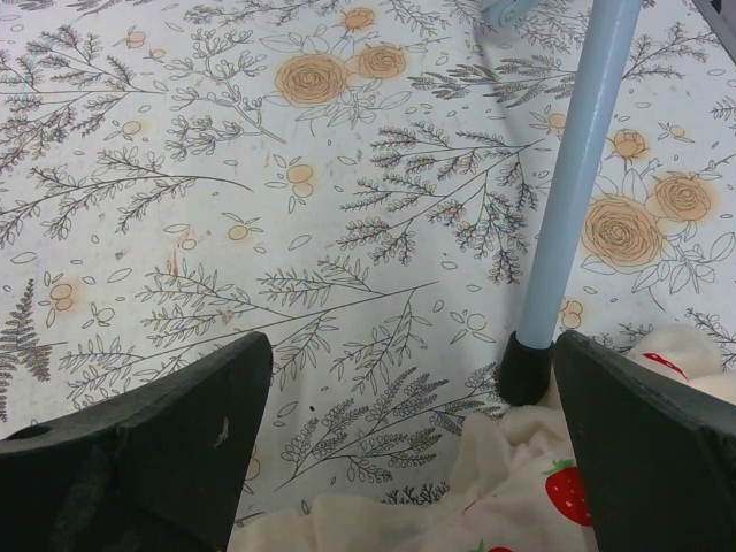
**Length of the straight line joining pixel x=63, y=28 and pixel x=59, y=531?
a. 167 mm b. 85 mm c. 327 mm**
c

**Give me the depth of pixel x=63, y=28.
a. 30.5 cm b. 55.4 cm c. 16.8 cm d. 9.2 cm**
a

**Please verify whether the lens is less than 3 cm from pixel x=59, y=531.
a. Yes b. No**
b

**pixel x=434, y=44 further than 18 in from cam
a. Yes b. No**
b

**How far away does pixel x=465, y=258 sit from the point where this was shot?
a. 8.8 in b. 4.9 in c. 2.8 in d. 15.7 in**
a

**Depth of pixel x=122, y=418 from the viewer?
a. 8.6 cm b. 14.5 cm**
a

